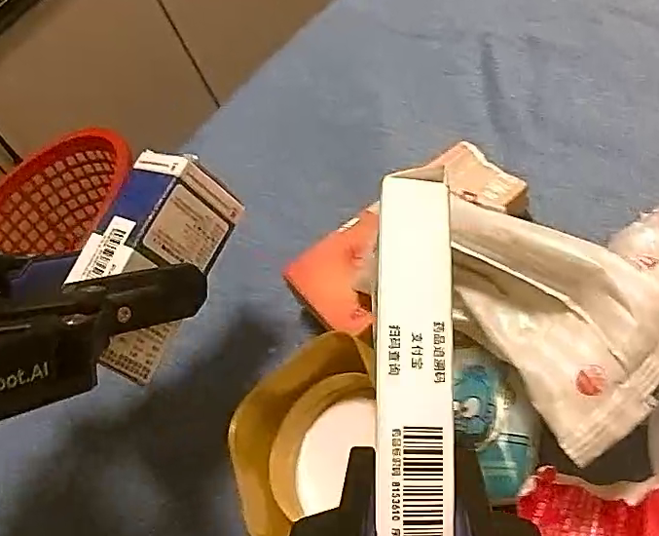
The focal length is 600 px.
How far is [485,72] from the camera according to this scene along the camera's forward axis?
0.334 m

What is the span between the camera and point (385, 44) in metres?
0.383

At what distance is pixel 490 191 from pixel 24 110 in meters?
0.850

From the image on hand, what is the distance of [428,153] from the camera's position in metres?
0.305

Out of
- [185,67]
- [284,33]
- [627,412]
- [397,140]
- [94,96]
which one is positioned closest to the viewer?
[627,412]

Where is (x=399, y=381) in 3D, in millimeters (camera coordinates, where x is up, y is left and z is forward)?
(-21, -13, 107)

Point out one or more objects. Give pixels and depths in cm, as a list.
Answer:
- small blue cartoon packet [494, 418]: 18.6 cm
- thin white box [414, 418]: 10.4 cm
- crumpled white wrapper [572, 321]: 16.5 cm
- red shiny bag [621, 535]: 14.4 cm

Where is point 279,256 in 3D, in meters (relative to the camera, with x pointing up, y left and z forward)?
(0.006, 0.025, 0.295)

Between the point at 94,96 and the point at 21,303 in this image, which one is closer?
the point at 21,303

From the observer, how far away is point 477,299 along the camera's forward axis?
191 millimetres

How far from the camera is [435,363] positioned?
108 millimetres

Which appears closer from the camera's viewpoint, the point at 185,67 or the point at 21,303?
the point at 21,303

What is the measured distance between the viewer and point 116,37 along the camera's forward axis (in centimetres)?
92.1

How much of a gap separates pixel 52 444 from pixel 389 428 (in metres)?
0.238

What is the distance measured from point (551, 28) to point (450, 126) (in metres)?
0.112

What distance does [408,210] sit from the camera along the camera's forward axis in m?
0.119

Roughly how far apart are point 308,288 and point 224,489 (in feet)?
0.292

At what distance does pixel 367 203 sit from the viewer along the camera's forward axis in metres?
0.298
